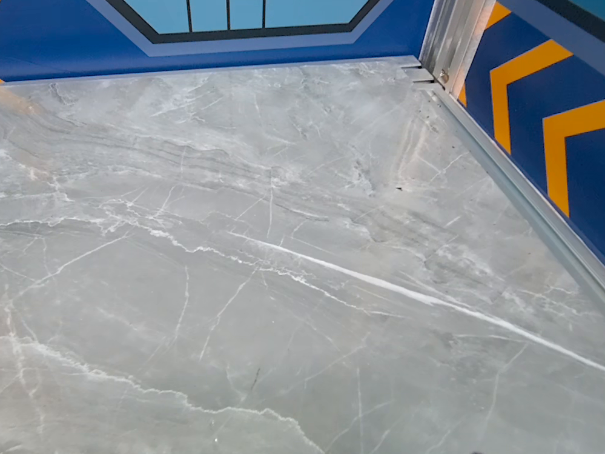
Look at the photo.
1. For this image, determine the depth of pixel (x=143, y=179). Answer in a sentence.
The distance from the camera to pixel (x=143, y=179) is 275 millimetres.
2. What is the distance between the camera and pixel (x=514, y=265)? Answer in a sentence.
The photo places pixel (x=514, y=265) at a depth of 254 millimetres.
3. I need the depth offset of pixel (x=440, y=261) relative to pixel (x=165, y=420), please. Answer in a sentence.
Pixel (x=440, y=261) sits deeper in the scene than pixel (x=165, y=420), by 82 millimetres.
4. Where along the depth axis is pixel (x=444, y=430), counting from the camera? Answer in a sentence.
Looking through the camera, pixel (x=444, y=430) is about 181 millimetres away.
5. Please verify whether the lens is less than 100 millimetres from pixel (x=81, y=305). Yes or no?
No.
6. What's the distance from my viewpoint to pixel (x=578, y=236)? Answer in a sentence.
In this image, the depth of pixel (x=578, y=236) is roughly 334 millimetres.
